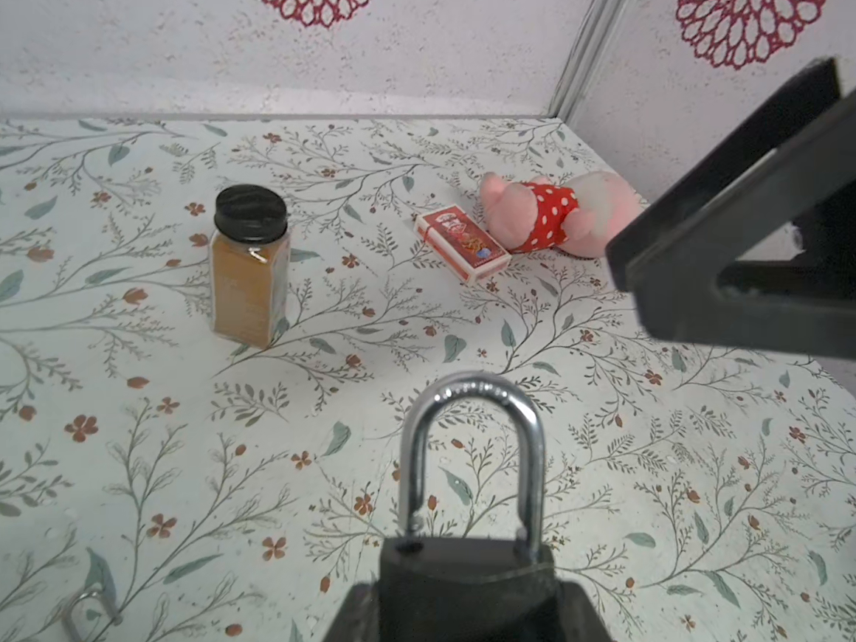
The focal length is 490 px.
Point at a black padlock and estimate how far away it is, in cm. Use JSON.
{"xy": [465, 591], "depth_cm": 8.3}
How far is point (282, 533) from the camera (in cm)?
29.8
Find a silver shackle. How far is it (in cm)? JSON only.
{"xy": [524, 415], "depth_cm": 9.9}
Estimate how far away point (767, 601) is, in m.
0.372
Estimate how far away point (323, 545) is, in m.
0.301
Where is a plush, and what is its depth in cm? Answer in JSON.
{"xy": [573, 215], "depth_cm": 52.9}
